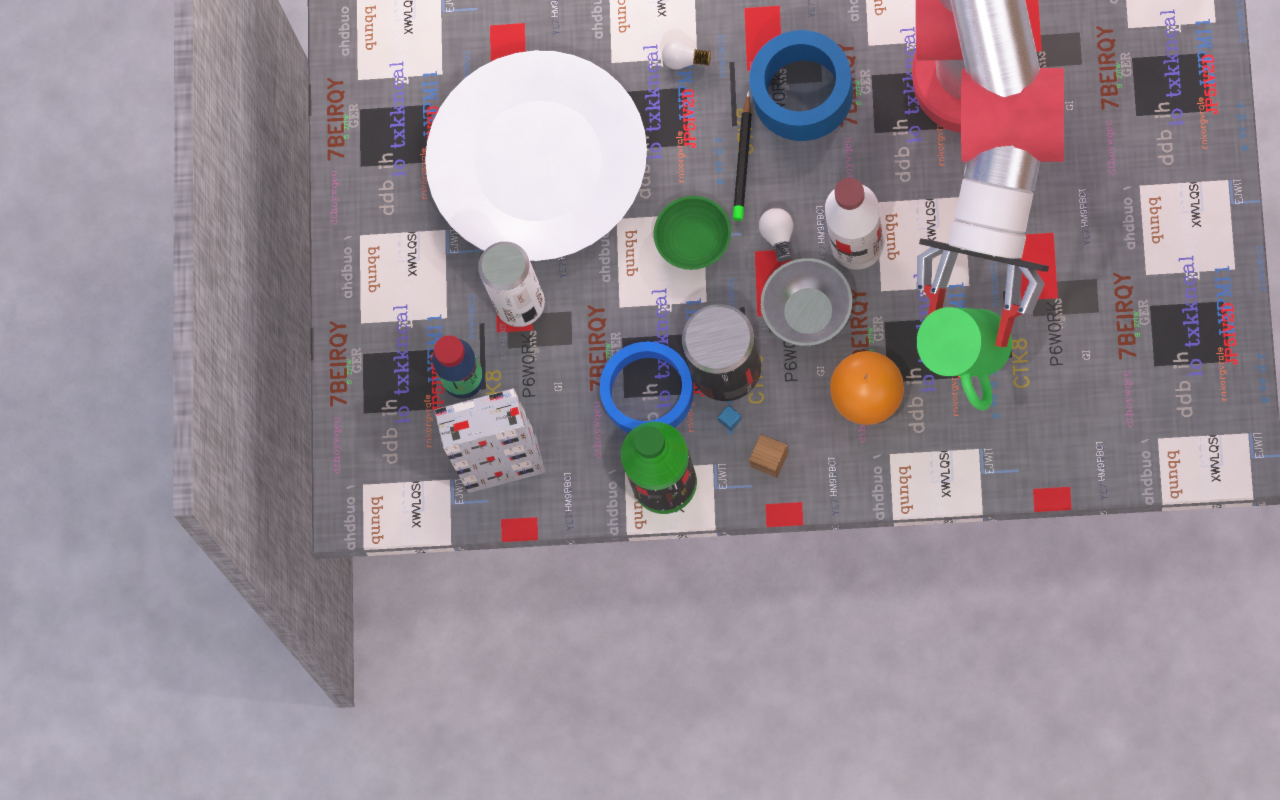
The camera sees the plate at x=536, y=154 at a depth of 4.19 metres.
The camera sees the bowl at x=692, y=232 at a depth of 4.14 metres.
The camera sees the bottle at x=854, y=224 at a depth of 3.99 metres.
